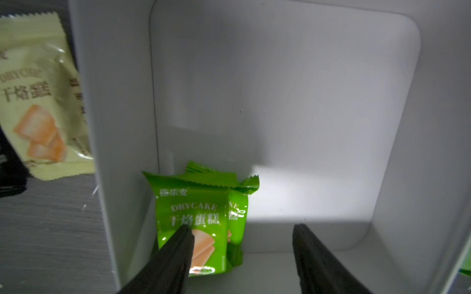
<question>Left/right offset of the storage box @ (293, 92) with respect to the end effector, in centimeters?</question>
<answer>Right: 3.9 centimeters</answer>
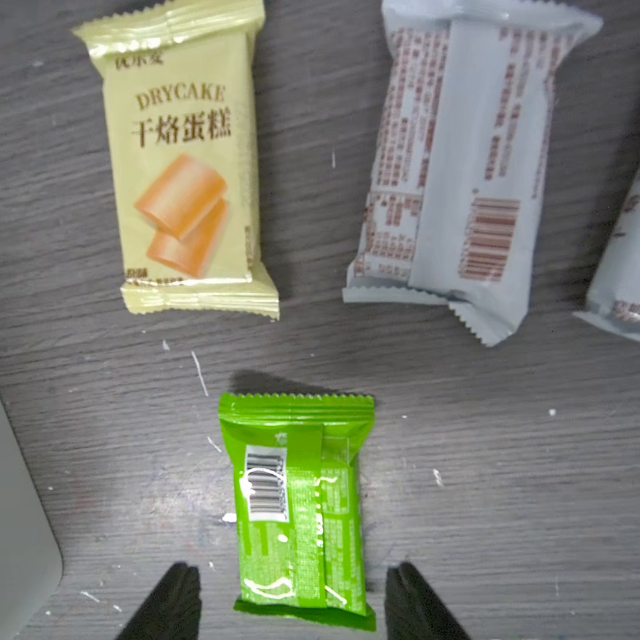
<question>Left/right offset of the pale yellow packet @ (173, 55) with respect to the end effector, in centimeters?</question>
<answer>Left: 3.9 centimeters</answer>
